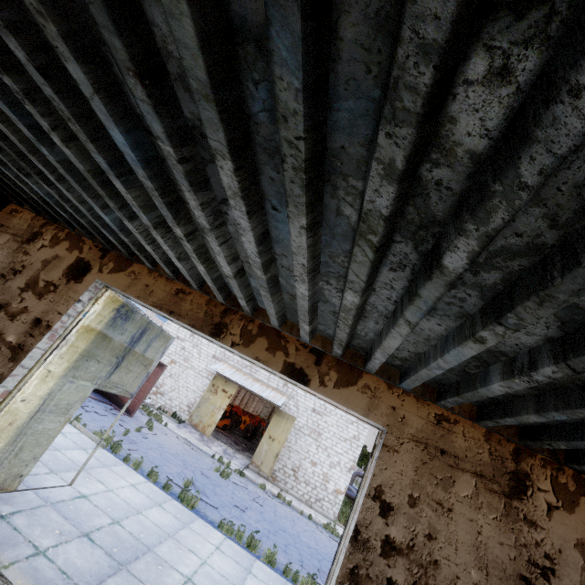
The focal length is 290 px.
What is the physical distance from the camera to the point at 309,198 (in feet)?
6.22

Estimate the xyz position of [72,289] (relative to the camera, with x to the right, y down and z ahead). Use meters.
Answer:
(-4.03, -0.06, 5.36)

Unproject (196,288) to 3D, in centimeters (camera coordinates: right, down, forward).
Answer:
(-167, -7, 506)

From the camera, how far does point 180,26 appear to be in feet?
4.29

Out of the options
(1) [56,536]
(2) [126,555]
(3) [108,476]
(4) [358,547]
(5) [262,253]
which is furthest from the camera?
(3) [108,476]

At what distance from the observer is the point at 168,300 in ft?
16.9

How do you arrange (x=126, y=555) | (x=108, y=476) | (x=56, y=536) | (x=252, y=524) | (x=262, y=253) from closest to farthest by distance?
1. (x=262, y=253)
2. (x=56, y=536)
3. (x=126, y=555)
4. (x=108, y=476)
5. (x=252, y=524)

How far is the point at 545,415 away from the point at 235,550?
353 inches

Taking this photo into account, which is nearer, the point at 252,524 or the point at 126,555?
the point at 126,555

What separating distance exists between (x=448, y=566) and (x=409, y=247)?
382 centimetres

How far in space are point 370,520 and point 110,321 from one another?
5.71m

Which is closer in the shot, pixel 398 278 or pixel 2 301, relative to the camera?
pixel 398 278

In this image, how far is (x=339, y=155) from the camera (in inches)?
66.0

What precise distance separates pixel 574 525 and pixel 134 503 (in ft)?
29.4

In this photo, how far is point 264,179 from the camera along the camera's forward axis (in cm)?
215

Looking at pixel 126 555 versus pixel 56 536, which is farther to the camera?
pixel 126 555

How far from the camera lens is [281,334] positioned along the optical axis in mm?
4730

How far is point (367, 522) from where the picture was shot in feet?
11.7

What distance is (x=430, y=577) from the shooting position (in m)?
3.31

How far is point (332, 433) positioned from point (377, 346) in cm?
1988

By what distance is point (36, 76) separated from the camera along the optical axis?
214cm

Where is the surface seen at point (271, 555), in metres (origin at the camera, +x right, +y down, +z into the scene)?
(-0.59, 7.51, 8.36)

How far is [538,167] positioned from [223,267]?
10.00ft
